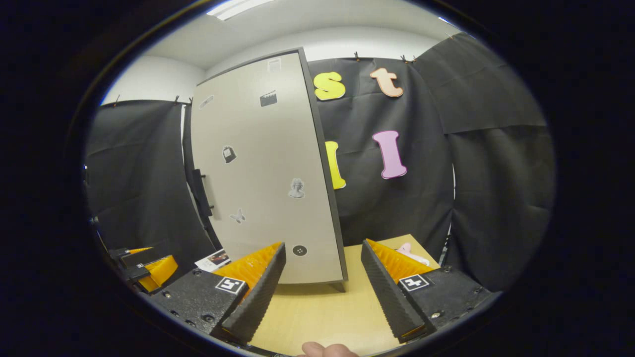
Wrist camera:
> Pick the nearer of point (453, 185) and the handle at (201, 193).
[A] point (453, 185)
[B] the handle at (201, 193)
B
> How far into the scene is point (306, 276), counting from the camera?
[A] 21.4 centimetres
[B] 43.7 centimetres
B
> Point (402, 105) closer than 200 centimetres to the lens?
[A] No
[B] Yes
B
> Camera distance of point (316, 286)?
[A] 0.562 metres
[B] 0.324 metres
A
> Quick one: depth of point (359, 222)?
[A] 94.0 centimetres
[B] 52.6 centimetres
A
